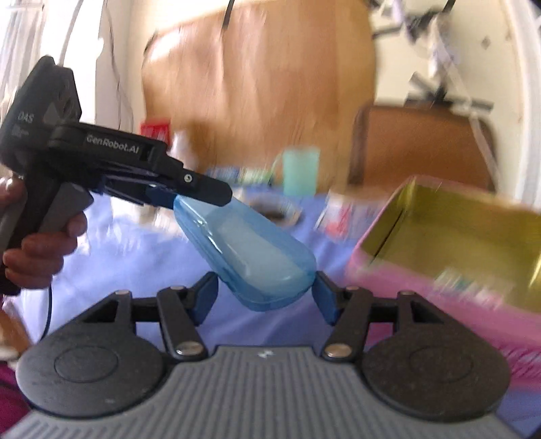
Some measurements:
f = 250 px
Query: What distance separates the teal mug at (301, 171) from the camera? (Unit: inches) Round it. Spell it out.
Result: twenty-one inches
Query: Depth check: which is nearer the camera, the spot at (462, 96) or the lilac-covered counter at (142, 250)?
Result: the lilac-covered counter at (142, 250)
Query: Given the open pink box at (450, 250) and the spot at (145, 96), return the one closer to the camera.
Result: the open pink box at (450, 250)
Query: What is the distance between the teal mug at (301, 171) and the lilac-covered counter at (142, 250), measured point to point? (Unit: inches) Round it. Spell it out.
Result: fourteen inches
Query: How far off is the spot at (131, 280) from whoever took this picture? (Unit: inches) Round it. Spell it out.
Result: ten inches
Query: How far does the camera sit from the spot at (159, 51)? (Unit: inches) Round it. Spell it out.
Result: twenty-seven inches
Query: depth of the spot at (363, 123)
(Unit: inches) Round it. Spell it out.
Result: twenty inches
